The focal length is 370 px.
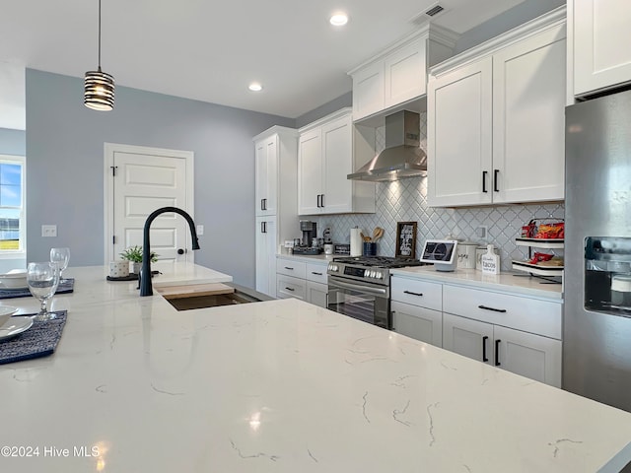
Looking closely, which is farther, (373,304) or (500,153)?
(373,304)

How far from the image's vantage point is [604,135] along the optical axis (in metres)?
1.61

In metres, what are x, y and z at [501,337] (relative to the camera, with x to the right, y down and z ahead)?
(1.02, 0.56, 2.05)

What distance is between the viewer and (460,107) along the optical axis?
8.53 feet

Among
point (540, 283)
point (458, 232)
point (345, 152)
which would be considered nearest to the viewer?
point (540, 283)

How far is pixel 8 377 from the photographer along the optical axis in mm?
770

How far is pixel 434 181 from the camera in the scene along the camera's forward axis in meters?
2.81

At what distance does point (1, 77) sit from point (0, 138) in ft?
8.64

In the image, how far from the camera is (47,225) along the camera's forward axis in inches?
146

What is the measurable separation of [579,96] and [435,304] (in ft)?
4.49

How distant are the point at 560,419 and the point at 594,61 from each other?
1.86 metres

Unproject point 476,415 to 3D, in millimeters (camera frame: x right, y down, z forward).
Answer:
(262, 291, 605)

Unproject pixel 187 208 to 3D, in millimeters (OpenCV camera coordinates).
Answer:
(-1538, -338, 4480)

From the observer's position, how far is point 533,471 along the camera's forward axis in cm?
47

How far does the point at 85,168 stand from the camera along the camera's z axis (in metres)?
3.90

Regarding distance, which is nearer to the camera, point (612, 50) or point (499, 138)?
point (612, 50)

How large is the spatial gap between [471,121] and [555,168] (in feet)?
2.18

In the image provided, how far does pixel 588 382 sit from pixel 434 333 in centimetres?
87

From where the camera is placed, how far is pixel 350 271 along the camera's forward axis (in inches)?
121

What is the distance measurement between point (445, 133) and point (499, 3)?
946 millimetres

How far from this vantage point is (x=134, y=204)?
13.8 ft

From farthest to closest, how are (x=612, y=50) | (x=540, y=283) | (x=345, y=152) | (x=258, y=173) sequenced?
1. (x=258, y=173)
2. (x=345, y=152)
3. (x=540, y=283)
4. (x=612, y=50)

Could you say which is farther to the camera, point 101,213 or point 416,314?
point 101,213
